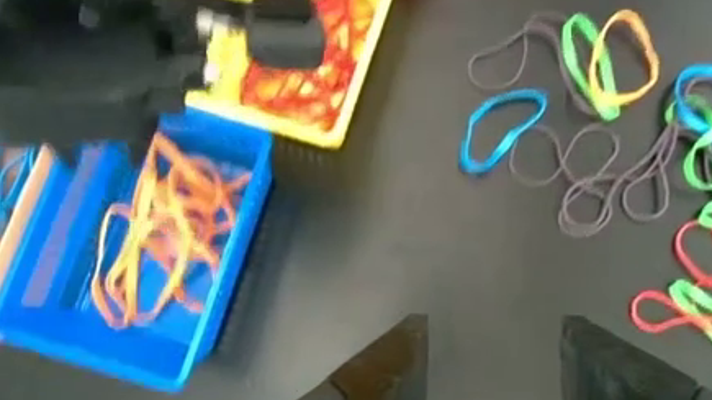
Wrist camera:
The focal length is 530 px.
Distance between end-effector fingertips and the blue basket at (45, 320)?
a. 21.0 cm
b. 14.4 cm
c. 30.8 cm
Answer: c
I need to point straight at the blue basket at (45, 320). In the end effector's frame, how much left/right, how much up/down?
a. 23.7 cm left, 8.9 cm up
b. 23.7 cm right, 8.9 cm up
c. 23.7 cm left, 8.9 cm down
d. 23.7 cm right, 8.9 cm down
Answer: c
